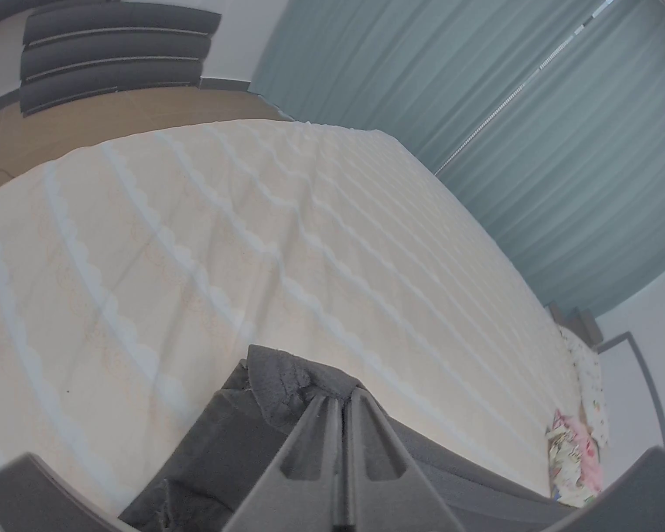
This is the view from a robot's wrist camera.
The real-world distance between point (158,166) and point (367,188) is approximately 37.3 cm.
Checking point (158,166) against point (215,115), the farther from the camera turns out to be point (215,115).
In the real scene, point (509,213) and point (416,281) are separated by 133.1 cm, point to point.
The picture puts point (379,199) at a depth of 46.2 cm.
